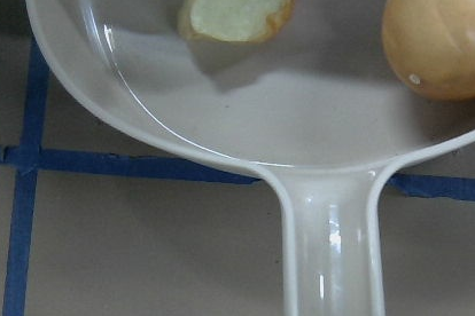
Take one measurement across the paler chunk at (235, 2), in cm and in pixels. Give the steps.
Actual size ≈ 4.5 cm
Edge pixels: (184, 2), (293, 2)
Size in pixels = 293 - 184 = 109 px
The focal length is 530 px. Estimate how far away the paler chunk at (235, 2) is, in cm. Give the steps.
Distance from the camera = focal length · actual size / size in pixels = 530 · 4.5 / 109 = 21.9 cm
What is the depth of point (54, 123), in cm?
24.8
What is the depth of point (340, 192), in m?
0.16
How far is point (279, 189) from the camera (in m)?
0.16
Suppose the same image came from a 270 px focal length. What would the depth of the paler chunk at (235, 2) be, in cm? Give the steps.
Distance from the camera = focal length · actual size / size in pixels = 270 · 4.5 / 109 = 11.1 cm
